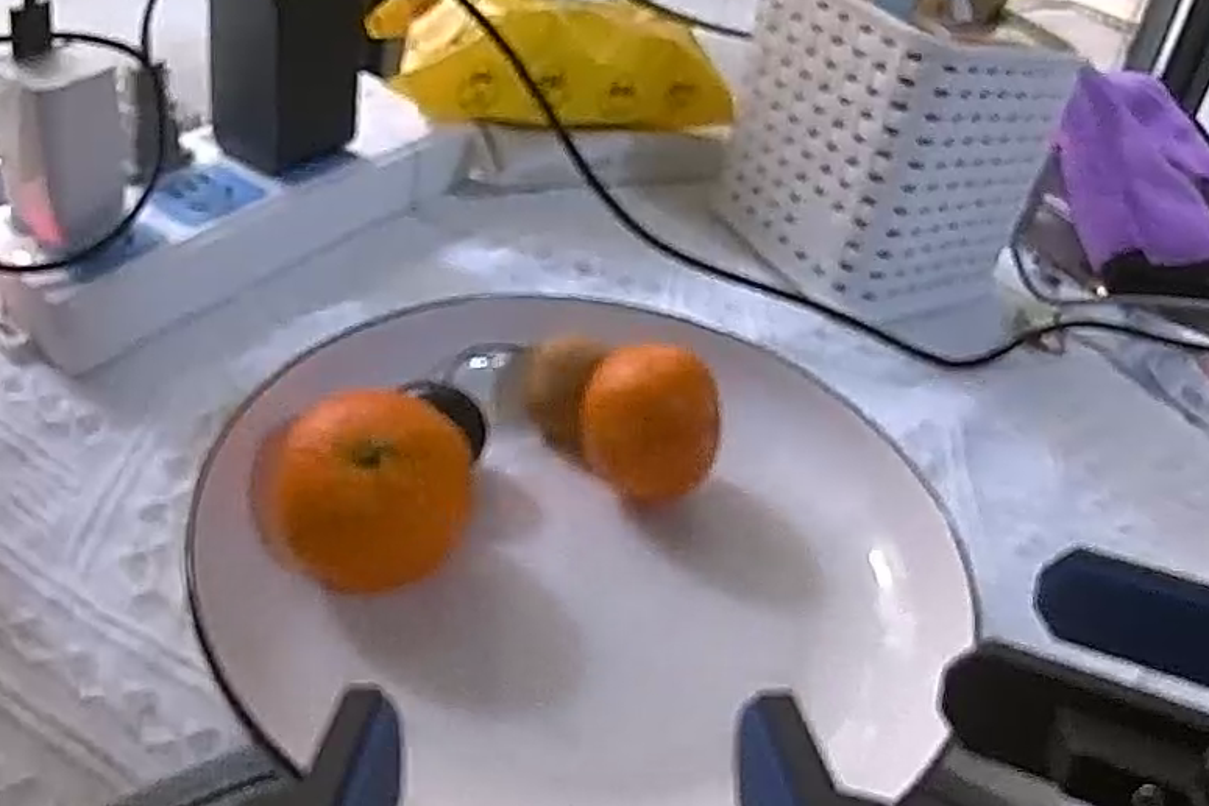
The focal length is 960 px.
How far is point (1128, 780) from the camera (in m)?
0.108
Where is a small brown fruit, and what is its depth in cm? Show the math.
Pixel: (563, 365)
Endpoints: (546, 441), (570, 335)
Apparent size = √((570 − 546)² + (441 − 335)²) = 109 px
Physical size ≈ 2.9 cm
Depth = focal length × physical size ÷ apparent size = 960 × 2.9 ÷ 109 = 25.5 cm
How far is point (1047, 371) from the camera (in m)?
0.336
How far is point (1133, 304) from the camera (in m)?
0.368
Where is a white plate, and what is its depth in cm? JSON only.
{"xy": [571, 674], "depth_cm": 20.8}
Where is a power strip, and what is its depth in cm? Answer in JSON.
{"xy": [217, 231], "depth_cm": 28.1}
